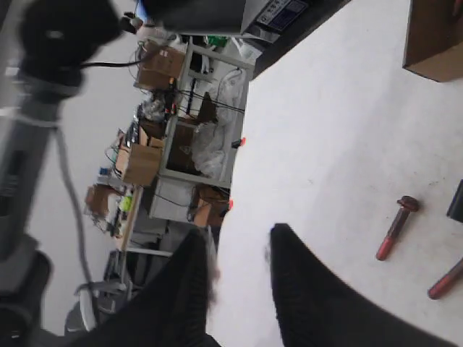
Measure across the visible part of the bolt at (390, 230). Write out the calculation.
True size ≈ 6.1 cm
Endpoints: (378, 249), (412, 198)
Size in the image = sqrt((412 - 378)^2 + (249 - 198)^2) = 61 px
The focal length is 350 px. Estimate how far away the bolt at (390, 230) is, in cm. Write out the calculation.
Distance = focal length * true size / size in the image = 350 * 6.1 / 61 = 35.0 cm
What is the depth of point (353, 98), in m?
0.477
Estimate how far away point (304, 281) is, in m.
0.092
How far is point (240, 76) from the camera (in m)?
2.958
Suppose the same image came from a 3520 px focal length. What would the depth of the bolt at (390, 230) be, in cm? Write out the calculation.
Distance = focal length * true size / size in the image = 3520 * 6.1 / 61 = 352.0 cm
